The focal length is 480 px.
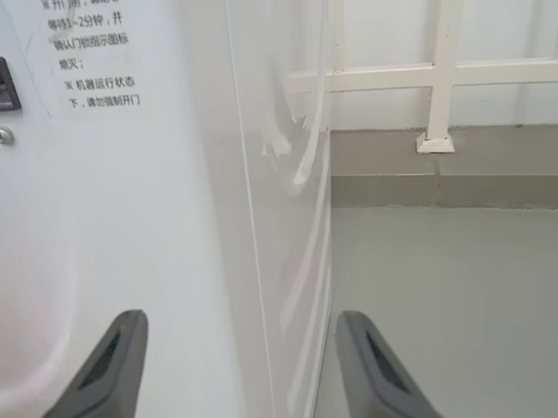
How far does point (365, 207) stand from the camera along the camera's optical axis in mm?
1019

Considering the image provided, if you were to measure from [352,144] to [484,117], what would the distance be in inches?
11.91

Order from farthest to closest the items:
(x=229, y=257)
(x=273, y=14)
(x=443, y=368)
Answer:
(x=443, y=368) > (x=273, y=14) > (x=229, y=257)

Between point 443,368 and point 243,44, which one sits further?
point 443,368

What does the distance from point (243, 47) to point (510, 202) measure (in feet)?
2.95

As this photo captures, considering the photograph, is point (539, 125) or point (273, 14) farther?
point (539, 125)

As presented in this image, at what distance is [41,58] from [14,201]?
89 millimetres

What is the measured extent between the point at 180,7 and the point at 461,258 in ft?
2.53

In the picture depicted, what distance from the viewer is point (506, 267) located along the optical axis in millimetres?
806

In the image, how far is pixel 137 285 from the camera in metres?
0.20

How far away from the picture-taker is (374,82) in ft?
3.21

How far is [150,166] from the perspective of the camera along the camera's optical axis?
0.568 feet

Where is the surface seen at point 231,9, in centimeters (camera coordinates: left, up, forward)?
(1.9, 7.8, 19.1)

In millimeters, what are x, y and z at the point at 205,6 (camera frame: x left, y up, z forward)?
(26, 69, 165)

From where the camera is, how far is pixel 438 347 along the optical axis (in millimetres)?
658

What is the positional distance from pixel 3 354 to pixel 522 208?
3.089ft

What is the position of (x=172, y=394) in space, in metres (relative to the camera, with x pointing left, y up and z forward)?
(0.057, -0.099, 0.242)

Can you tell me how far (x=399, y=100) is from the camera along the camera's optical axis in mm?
1055

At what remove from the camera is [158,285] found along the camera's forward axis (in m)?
0.20

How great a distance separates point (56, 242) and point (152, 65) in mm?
117

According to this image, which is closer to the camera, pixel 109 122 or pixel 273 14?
pixel 109 122

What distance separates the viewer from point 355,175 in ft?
3.22

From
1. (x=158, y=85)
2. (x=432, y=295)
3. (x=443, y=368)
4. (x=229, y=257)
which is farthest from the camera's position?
(x=432, y=295)
